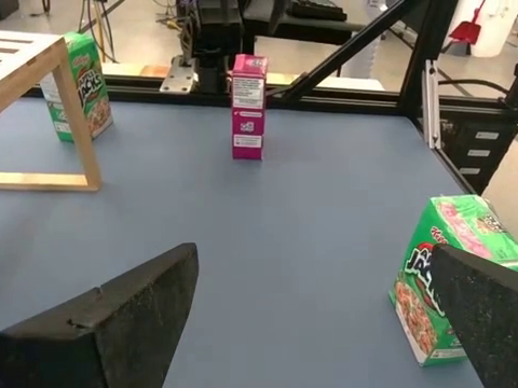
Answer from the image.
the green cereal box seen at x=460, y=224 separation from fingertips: 16.6cm
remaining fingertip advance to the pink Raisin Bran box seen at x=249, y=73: 34.5cm
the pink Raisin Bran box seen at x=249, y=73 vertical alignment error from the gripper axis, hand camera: up by 5.2cm
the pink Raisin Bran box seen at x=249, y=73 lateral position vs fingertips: left by 5.3cm
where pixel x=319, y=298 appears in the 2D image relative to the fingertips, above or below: below
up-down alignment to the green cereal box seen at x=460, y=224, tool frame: down by 4.2cm
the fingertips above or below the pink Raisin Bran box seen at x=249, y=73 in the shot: below
